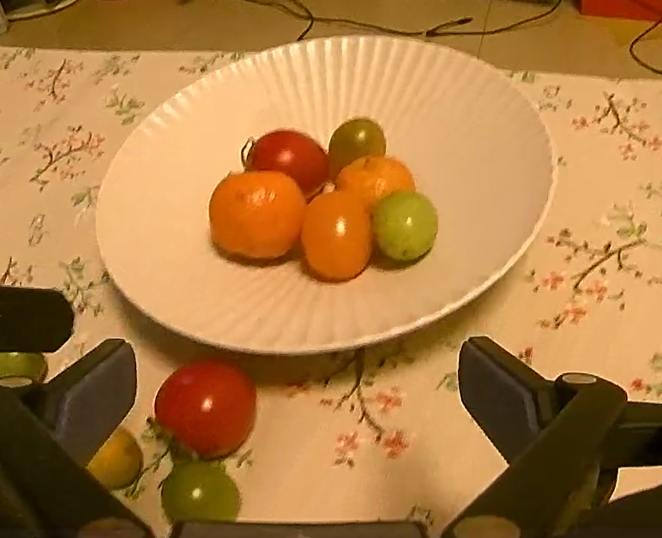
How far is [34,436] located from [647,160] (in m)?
0.32

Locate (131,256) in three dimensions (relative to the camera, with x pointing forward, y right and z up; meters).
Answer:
(0.271, -0.087, 0.005)

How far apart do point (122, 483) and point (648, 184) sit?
282 millimetres

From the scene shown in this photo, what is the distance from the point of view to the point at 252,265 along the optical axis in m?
0.29

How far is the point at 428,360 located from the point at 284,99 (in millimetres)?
175

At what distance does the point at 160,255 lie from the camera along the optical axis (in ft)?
0.91

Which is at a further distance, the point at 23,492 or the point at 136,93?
the point at 136,93

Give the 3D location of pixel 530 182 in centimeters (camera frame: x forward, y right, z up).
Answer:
(26.4, 8.6, 3.6)

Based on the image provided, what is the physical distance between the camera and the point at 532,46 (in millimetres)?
1019

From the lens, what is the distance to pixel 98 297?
0.30 m

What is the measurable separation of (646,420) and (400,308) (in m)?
0.15

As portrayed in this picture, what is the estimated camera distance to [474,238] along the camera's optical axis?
258 millimetres

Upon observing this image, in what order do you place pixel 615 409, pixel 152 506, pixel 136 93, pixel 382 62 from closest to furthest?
1. pixel 615 409
2. pixel 152 506
3. pixel 382 62
4. pixel 136 93

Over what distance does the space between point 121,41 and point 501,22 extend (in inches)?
30.45

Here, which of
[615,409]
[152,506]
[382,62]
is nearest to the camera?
[615,409]

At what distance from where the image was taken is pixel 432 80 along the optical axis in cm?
32.8

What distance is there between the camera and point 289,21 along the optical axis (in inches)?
46.35

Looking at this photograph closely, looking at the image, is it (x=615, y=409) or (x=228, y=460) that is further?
(x=228, y=460)

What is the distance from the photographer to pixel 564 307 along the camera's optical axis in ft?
0.85

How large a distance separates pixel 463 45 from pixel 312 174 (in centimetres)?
84.9

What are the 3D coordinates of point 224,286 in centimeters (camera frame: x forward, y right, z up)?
(26.9, -4.5, -0.8)

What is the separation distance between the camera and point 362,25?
1133mm

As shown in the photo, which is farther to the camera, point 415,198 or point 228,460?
point 415,198
